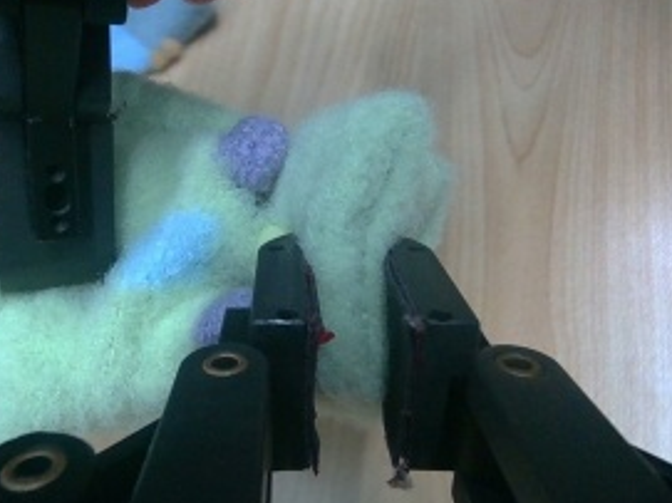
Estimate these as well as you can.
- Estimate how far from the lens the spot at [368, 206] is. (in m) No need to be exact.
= 0.10
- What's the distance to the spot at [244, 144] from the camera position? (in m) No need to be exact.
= 0.10
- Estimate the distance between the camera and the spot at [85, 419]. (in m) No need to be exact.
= 0.09
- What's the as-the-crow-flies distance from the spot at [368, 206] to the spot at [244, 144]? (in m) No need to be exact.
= 0.03
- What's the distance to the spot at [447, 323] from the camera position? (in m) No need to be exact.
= 0.07
